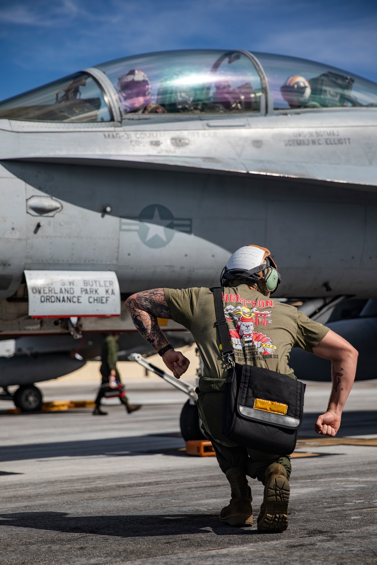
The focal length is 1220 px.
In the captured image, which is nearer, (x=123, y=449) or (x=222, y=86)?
(x=222, y=86)

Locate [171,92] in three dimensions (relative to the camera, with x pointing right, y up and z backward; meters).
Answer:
(-0.19, 2.14, -13.77)

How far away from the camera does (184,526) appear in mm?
7641

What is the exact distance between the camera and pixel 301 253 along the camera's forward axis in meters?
14.4

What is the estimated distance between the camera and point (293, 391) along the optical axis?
7.07 m

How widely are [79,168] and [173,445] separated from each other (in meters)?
6.42

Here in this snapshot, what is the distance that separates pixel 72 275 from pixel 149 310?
16.7ft

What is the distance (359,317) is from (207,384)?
1476cm

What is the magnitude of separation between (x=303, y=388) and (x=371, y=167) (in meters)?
7.87

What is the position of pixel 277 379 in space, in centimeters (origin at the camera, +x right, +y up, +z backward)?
(51, -55, -700)

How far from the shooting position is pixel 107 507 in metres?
9.21

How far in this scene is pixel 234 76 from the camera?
14.2 metres

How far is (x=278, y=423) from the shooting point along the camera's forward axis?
6879 mm

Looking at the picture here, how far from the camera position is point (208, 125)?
13.8 metres

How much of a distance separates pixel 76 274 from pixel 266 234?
8.04ft

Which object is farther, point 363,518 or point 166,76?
point 166,76

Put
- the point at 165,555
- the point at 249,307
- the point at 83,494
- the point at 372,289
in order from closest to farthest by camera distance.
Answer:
the point at 165,555 < the point at 249,307 < the point at 83,494 < the point at 372,289

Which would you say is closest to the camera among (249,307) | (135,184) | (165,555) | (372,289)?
(165,555)

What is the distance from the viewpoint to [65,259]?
1273 centimetres

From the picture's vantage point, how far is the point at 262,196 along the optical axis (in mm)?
14023

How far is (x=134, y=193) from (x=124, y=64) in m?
1.71

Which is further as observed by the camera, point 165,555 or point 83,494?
point 83,494

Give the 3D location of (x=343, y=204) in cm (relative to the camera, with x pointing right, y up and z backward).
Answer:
(185, 93, -1455)
